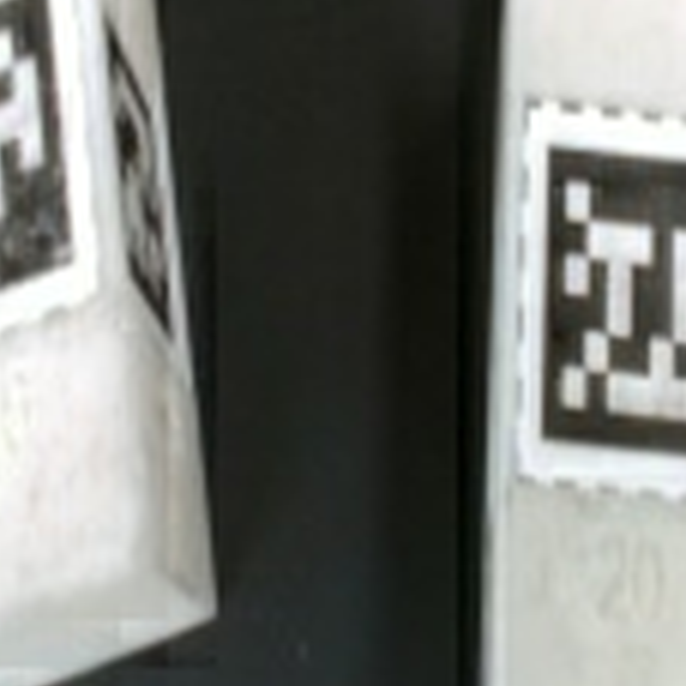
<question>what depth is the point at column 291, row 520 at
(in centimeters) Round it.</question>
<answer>14 cm</answer>
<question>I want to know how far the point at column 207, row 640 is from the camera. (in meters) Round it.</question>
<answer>0.13 m</answer>
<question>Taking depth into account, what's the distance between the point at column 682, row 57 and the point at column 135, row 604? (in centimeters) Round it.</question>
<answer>7 cm</answer>
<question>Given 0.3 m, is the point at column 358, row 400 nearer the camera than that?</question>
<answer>yes</answer>
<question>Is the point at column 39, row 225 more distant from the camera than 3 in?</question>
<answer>yes</answer>
